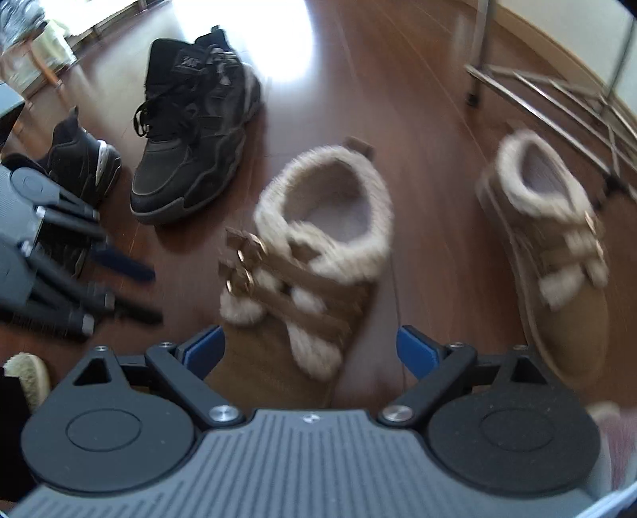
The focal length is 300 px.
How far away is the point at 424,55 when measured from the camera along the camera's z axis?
0.422 m

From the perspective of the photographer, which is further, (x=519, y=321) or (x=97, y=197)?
(x=97, y=197)

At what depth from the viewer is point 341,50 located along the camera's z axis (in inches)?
17.41

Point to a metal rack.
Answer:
[557,92]

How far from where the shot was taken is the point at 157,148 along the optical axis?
25.2 centimetres

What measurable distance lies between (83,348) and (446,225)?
1.224ft

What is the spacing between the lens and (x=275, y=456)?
0.046 m

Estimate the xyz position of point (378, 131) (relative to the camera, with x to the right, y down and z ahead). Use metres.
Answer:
(0.069, -0.150, 0.312)

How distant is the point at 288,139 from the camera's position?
0.318 meters

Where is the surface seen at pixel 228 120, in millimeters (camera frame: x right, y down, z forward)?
(-93, -148, 275)

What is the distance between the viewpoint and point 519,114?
327 mm

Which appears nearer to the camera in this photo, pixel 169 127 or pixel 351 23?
pixel 169 127

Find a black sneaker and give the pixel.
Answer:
[191,140]

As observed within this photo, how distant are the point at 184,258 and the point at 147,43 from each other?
43.23 inches

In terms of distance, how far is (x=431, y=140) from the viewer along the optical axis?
29.9cm

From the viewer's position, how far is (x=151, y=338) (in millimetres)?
221

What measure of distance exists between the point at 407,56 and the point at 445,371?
0.542 metres

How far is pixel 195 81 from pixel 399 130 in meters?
0.232

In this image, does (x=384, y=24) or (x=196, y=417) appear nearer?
(x=196, y=417)
